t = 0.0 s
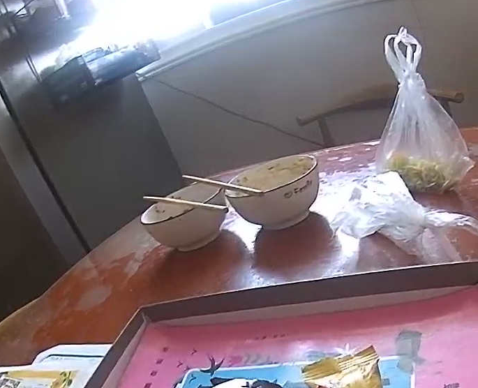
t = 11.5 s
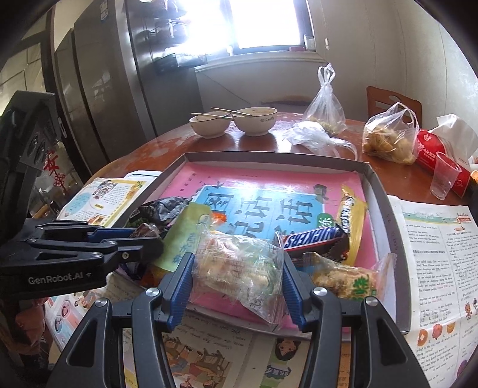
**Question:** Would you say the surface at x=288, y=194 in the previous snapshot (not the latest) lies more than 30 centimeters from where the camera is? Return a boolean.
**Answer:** True

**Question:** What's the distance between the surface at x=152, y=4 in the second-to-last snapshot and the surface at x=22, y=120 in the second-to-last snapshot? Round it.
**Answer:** 69 centimeters

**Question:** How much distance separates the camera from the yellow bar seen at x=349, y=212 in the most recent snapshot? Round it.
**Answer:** 15 centimeters

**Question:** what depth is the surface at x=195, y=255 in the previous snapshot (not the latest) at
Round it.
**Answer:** 53 centimeters

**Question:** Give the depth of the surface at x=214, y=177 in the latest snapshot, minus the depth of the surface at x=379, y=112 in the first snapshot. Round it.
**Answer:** -96 centimeters

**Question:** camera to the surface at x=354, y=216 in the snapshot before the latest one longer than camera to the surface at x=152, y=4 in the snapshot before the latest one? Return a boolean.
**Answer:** False

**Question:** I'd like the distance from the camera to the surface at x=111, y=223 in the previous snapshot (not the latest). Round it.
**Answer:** 113 centimeters

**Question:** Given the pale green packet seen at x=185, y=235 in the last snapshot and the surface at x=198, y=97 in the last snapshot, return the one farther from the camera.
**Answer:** The surface at x=198, y=97 in the last snapshot

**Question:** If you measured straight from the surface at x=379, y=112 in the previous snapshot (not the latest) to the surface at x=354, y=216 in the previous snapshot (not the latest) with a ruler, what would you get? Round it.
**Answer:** 95 centimeters

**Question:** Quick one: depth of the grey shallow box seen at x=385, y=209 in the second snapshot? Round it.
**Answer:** 15 centimeters

